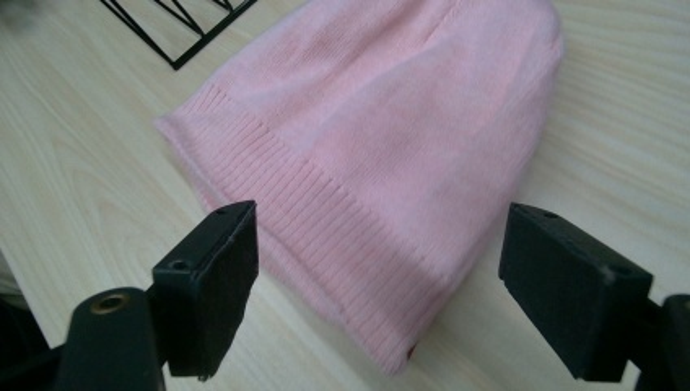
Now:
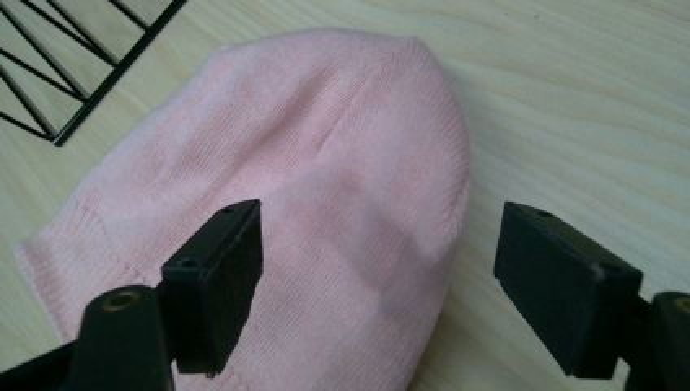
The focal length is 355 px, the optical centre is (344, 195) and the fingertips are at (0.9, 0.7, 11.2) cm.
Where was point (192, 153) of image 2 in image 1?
[324, 38]
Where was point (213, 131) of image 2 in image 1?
[347, 17]
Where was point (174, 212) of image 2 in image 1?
[300, 88]
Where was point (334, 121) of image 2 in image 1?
[441, 17]
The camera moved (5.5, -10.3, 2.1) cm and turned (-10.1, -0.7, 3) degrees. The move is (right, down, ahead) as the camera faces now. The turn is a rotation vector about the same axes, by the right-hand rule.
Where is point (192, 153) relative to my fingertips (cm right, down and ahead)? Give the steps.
Match in image 1: (324, 38)
Lens distortion: small
Without the rotation = (324, 38) rotated by (10.1, 0.7, -3) degrees = (316, -43)
Shift in y = -43 - 153 = -196 px
Pixels from centre = -43 - 195 = -238 px
Depth = (focal length * move down - pixels from centre * move ahead) / shift = (355 * (-10.3) - (-238) * 2.1) / (-196) = (-3656.5 - (-499.8)) / (-196) = -3156.7 / (-196) = 16.1 cm
Right of the camera = (x - centre x) * depth / focal length = (192 - 344) * 16.1 / 355 = -6.9 cm
Down from the camera = (y - centre y) * depth / focal length = (153 - 195) * 16.1 / 355 = -1.9 cm
From the fingertips = (right, down, depth) - fingertips = (-6.9, -1.9, 16.1) - (0.9, 0.7, 11.2) = (-7.8, -2.6, 4.9) cm
Between the fingers? no
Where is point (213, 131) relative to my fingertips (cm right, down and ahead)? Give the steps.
Match in image 1: (347, 17)
Lens distortion: small
Without the rotation = (347, 17) rotated by (10.1, 0.7, -3) degrees = (340, -70)
Shift in y = -70 - 131 = -201 px
Pixels from centre = -70 - 195 = -265 px
Depth = (focal length * move down - pixels from centre * move ahead) / shift = (355 * (-10.3) - (-265) * 2.1) / (-201) = (-3656.5 - (-556.5)) / (-201) = -3100 / (-201) = 15.4 cm
Right of the camera = (x - centre x) * depth / focal length = (213 - 344) * 15.4 / 355 = -5.7 cm
Down from the camera = (y - centre y) * depth / focal length = (131 - 195) * 15.4 / 355 = -2.8 cm
From the fingertips = (right, down, depth) - fingertips = (-5.7, -2.8, 15.4) - (0.9, 0.7, 11.2) = (-6.6, -3.5, 4.2) cm
Between the fingers? no
